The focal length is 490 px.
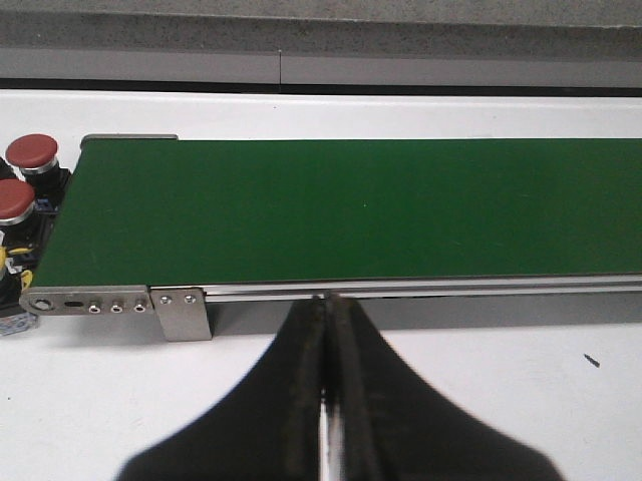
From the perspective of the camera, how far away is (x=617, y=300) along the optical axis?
41.9 cm

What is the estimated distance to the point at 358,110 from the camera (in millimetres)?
578

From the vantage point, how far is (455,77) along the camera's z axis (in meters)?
0.597

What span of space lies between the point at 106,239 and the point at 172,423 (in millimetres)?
133

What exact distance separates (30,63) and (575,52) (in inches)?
24.16

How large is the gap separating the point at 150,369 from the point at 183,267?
3.33 inches

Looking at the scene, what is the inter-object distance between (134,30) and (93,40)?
47 mm

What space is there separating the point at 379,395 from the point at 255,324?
32.2 centimetres

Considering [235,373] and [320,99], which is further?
[320,99]

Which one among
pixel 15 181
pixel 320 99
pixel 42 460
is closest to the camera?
pixel 42 460

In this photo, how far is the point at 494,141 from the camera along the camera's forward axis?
1.452 ft

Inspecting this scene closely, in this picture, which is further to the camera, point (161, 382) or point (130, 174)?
point (130, 174)

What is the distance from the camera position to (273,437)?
0.207 ft

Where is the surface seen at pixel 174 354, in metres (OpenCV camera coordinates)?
(-0.109, 0.100, 0.365)

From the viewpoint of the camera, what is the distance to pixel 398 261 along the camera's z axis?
0.347m

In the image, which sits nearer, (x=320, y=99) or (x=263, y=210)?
(x=263, y=210)

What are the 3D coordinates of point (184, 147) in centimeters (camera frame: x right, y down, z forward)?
(-11.6, -5.9, 41.4)

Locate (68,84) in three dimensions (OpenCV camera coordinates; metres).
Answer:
(-0.292, -0.154, 0.572)

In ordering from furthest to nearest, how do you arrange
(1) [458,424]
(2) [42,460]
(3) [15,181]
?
1. (3) [15,181]
2. (2) [42,460]
3. (1) [458,424]

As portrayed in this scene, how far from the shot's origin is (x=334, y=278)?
334 millimetres

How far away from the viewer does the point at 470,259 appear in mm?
351

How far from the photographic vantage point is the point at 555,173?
417 mm

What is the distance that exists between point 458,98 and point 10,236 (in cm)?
49.0
